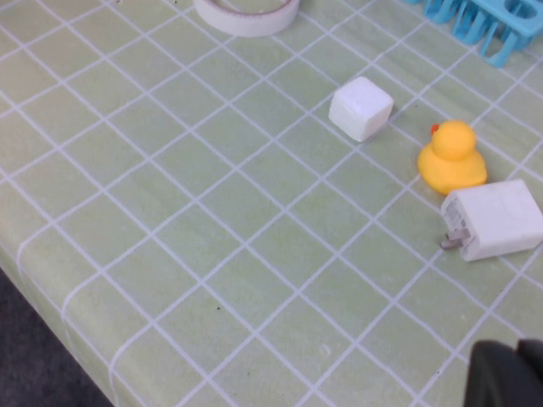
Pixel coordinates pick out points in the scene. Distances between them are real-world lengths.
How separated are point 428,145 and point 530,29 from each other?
0.430ft

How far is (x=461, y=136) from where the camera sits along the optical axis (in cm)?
42.2

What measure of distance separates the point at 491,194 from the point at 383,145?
0.094m

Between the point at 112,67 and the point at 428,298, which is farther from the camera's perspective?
the point at 112,67

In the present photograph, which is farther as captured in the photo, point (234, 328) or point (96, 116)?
point (96, 116)

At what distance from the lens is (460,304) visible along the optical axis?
39.8 cm

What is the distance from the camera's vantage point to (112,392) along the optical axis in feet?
1.272

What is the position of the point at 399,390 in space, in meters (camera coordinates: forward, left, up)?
(0.362, -0.078, -0.115)

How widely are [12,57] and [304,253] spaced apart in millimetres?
282

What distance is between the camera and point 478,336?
0.387 metres

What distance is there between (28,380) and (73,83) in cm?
80.3

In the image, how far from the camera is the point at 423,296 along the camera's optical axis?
39.9 centimetres

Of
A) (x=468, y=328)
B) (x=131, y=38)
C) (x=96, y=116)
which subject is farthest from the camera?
(x=131, y=38)

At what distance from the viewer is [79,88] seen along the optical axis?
1.533 ft

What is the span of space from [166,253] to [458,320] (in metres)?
0.198

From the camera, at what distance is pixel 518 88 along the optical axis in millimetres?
517

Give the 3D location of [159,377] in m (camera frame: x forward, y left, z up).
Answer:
(0.354, 0.067, -0.105)

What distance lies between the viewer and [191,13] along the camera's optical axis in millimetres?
528

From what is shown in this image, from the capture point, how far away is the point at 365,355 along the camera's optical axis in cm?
37.3

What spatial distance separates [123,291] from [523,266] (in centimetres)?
27.5

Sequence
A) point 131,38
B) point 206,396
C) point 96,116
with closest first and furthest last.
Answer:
point 206,396 → point 96,116 → point 131,38

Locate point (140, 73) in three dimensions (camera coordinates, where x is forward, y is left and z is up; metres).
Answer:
(0.483, 0.106, 0.105)

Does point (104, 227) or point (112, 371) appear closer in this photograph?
point (112, 371)
